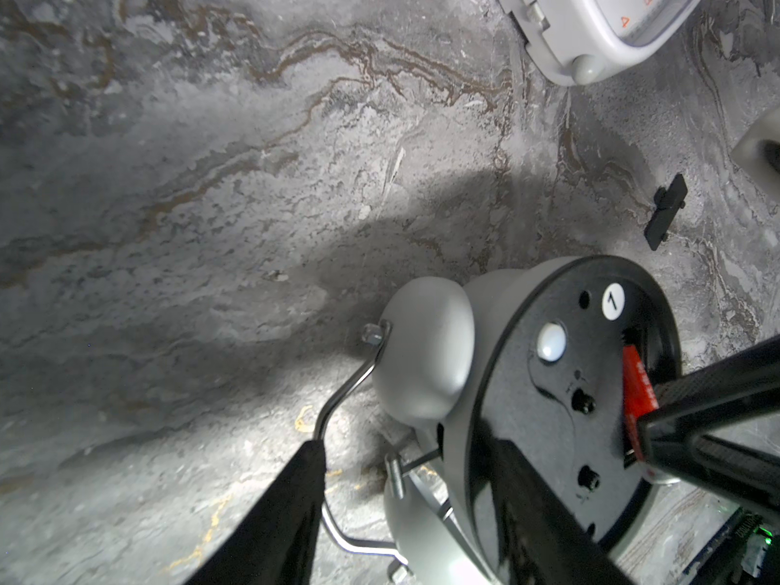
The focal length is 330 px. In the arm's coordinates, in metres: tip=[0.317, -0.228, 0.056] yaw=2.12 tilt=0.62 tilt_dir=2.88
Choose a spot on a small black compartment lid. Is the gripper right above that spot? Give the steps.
Small black compartment lid: at (665, 217)
Going straight down, the gripper lands at: (360, 401)
Offset right in the picture ≈ 0.218 m
Offset up in the picture ≈ 0.080 m
Picture right, in the arm's axes = (cos(yaw), sin(yaw)) = (cos(2.12), sin(2.12)) = (-0.522, 0.853)
Picture up, in the arm's axes = (-sin(yaw), cos(yaw)) = (-0.853, -0.522)
Move = offset right × picture right + offset up × picture up = 0.218 × (-0.522, 0.853) + 0.080 × (-0.853, -0.522) = (-0.182, 0.144) m
Goal = tip + move = (0.317, -0.228) + (-0.182, 0.144) = (0.135, -0.084) m
Distance to move = √((-0.182)² + 0.144²) = 0.232 m
Lined up (within 0.02 m)? 0.232 ≥ 0.02, so no
